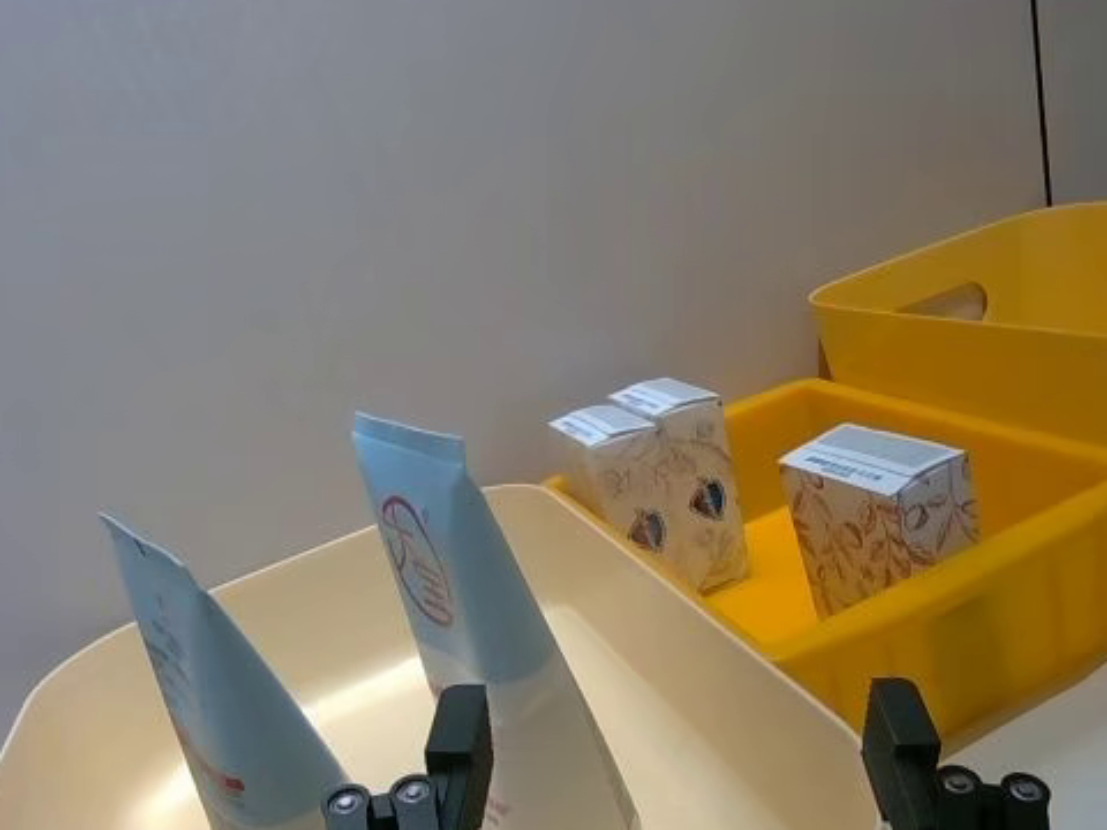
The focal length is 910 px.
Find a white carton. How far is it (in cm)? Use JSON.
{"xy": [884, 506], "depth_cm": 30.0}
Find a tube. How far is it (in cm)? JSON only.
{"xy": [264, 771], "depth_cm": 19.8}
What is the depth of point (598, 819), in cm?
26.2
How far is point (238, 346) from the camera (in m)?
0.420
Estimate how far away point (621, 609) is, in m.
0.384
